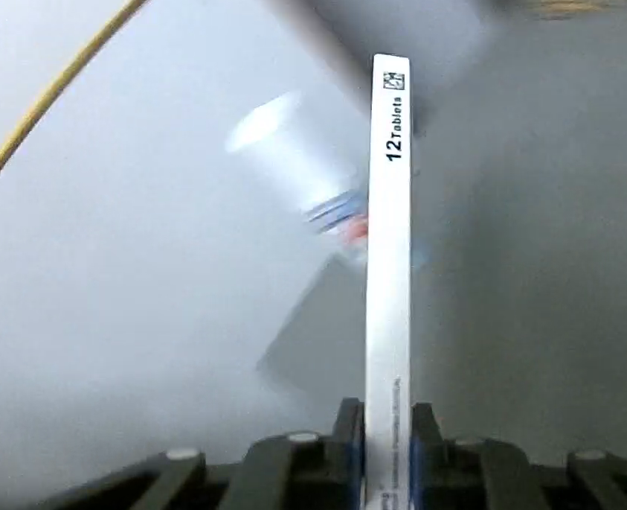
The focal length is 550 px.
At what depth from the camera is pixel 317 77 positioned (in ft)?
1.600

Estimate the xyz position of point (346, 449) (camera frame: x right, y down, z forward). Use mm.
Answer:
(6, 37, 100)

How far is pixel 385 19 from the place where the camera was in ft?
1.734

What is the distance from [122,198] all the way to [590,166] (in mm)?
349

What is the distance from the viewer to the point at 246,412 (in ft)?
1.723

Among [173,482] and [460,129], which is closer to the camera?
[173,482]

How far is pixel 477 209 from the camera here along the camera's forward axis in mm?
330

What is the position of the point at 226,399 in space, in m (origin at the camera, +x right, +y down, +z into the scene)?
(-0.086, 0.137, 0.514)

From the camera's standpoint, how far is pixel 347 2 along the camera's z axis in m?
0.510

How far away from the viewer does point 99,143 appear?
0.416m

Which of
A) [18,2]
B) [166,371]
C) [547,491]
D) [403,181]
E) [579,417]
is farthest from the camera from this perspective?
[166,371]

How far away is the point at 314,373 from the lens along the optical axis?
342mm

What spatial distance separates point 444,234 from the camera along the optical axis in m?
0.337

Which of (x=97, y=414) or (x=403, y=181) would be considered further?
(x=97, y=414)

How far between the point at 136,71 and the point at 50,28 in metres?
0.082

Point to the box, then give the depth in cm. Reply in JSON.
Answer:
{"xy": [390, 275], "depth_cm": 12.8}

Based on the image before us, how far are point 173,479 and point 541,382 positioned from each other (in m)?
0.201

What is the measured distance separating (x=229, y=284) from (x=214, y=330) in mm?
45
